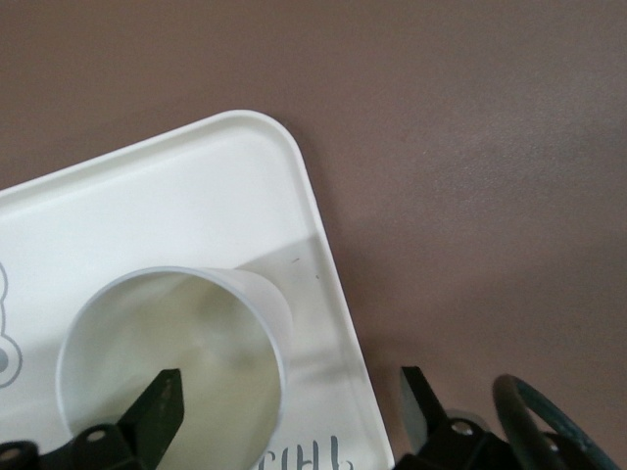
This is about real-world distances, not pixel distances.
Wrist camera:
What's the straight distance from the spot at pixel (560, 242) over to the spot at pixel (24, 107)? I'd say 29.8 centimeters.
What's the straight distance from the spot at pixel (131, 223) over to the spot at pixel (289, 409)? I'd say 13.1 centimeters.
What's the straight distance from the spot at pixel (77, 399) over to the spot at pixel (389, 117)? I'd say 18.1 centimeters.
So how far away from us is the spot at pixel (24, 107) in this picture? It's 21.2 centimeters away.
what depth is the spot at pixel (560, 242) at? About 18.8 centimeters.
